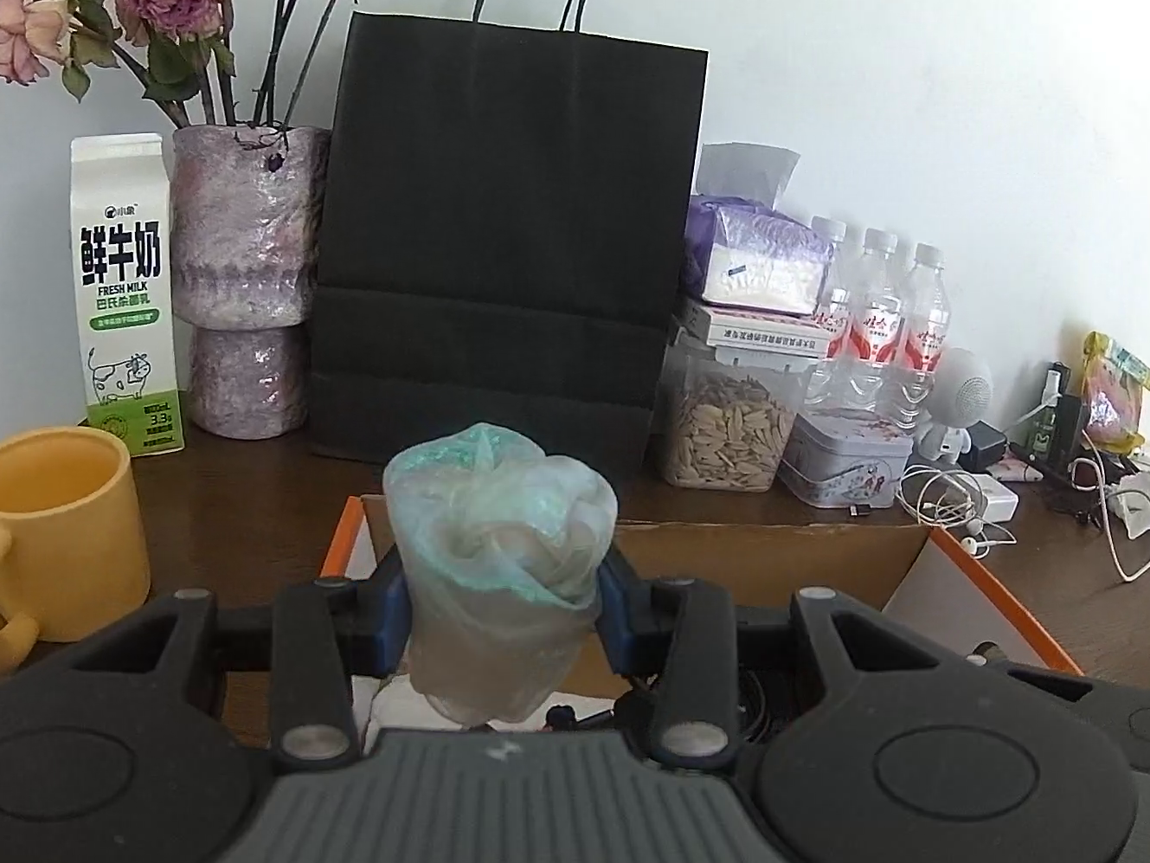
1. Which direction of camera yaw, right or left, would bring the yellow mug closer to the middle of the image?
left
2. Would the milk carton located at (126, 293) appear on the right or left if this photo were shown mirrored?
right
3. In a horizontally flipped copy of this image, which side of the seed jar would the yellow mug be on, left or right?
right
